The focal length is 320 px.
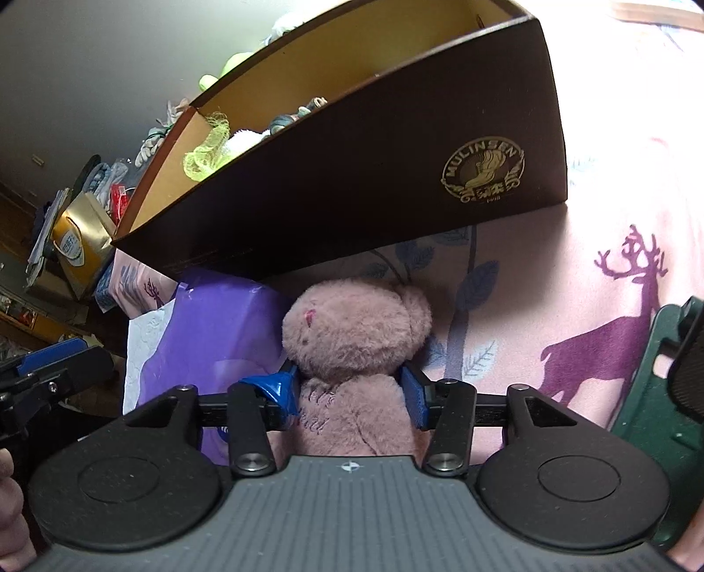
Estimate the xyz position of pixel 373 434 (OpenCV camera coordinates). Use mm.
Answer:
(8, 53, 108)

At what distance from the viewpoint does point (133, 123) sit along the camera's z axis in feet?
2.48

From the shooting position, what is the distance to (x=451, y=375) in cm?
15.5

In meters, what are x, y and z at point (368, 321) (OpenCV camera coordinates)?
(0.006, 0.013, 0.121)

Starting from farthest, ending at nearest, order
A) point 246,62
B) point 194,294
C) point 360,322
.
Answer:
point 246,62 > point 194,294 > point 360,322

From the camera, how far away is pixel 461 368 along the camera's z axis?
0.15 metres

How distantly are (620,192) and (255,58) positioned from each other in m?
0.34

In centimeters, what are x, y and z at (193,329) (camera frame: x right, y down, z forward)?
(-8.9, 2.4, 17.0)

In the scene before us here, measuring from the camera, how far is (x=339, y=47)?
0.26 m

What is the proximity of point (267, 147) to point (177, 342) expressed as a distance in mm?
120

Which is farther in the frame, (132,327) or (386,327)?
(132,327)

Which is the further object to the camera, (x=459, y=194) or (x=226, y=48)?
(x=226, y=48)

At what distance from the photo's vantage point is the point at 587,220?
5.74 inches

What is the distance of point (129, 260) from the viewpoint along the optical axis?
57.3 cm

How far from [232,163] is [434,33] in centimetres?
24.4

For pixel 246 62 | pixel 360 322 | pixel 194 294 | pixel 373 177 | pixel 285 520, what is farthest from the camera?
pixel 246 62

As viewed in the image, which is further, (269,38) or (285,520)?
(269,38)

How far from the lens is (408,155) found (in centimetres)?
13.6

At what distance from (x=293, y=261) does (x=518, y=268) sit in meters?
0.15

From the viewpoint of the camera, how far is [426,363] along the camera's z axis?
0.541 ft

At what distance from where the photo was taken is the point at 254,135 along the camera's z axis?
27.8cm

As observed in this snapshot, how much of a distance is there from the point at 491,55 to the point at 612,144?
13.4cm

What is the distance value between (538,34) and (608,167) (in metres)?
0.11
